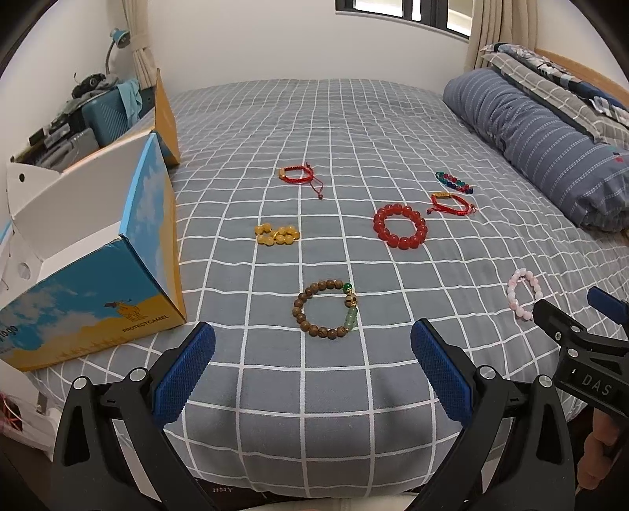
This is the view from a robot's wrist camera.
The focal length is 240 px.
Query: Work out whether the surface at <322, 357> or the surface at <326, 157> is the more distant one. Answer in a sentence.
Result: Of the pair the surface at <322, 357> and the surface at <326, 157>, the one farther out is the surface at <326, 157>.
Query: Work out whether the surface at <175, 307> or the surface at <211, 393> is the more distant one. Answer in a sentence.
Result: Of the pair the surface at <175, 307> and the surface at <211, 393>, the one farther out is the surface at <175, 307>.
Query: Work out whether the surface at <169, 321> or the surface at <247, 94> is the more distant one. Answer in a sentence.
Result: Of the pair the surface at <169, 321> and the surface at <247, 94>, the one farther out is the surface at <247, 94>.
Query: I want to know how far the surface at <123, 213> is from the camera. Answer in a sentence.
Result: The scene depth at the surface at <123, 213> is 12.7 centimetres.
